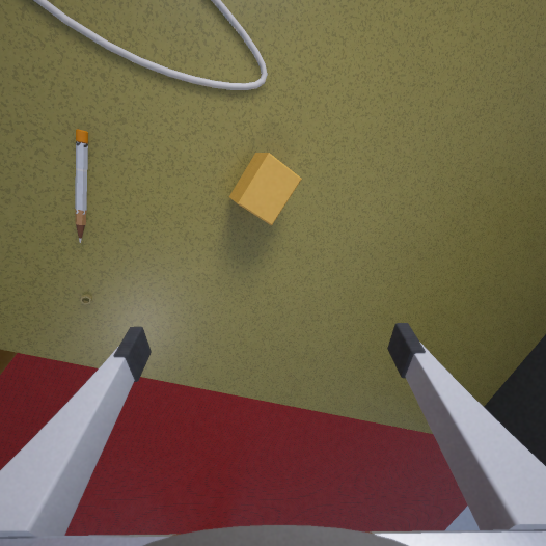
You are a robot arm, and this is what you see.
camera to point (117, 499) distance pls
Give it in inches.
59.8in
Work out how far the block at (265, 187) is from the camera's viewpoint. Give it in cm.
26.7cm
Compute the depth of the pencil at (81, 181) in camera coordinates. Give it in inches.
9.9in
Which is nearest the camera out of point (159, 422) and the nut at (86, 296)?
the nut at (86, 296)
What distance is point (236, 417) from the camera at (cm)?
156.2cm
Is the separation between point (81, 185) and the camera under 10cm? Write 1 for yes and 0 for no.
0
